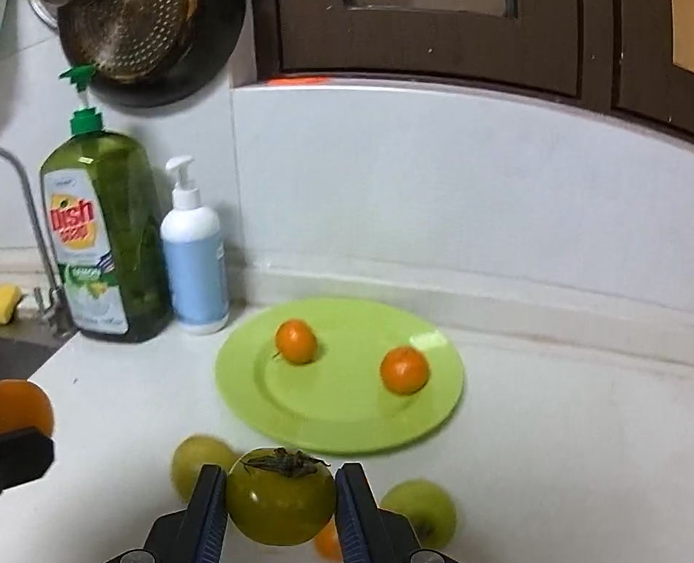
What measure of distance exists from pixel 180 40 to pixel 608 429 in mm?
542

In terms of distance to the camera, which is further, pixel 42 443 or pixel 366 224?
pixel 366 224

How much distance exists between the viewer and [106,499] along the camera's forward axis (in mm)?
263

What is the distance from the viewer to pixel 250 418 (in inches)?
12.94

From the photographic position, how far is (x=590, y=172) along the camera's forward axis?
0.410 m

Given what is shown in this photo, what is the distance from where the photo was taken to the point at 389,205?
0.468 metres

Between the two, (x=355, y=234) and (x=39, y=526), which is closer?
(x=39, y=526)

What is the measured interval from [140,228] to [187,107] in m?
0.148

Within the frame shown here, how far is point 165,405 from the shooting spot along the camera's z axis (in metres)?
0.363

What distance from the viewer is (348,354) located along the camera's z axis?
43.5 centimetres

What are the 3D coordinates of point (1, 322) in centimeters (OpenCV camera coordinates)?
(-49.0, 4.1, 50.6)

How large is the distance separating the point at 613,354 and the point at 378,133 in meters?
0.362

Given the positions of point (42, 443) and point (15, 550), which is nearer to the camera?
point (42, 443)

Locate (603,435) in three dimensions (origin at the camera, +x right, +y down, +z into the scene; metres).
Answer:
(0.240, 0.127, 0.347)

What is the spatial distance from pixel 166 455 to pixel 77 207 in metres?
0.248

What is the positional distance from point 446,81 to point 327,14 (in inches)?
5.88

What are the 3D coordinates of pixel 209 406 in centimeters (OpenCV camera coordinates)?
(-11.8, 10.7, 36.6)

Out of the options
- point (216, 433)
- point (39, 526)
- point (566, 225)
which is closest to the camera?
point (39, 526)

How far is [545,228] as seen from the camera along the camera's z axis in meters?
0.446

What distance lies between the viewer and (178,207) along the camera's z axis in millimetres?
415

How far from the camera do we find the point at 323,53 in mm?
469

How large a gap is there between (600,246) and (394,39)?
12.28 inches

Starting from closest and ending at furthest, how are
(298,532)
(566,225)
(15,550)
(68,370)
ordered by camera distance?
1. (298,532)
2. (15,550)
3. (68,370)
4. (566,225)
